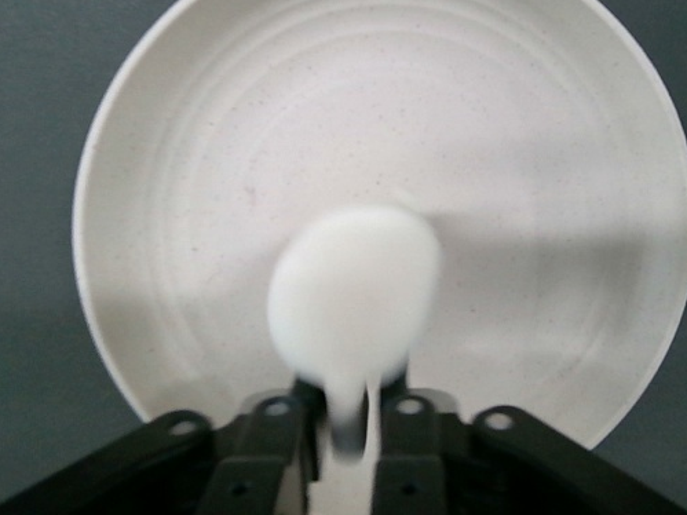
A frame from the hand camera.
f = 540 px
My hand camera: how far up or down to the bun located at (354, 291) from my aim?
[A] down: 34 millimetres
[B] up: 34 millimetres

B

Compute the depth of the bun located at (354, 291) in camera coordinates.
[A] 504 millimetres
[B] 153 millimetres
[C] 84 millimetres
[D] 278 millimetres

B

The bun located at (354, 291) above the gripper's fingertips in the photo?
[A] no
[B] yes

B

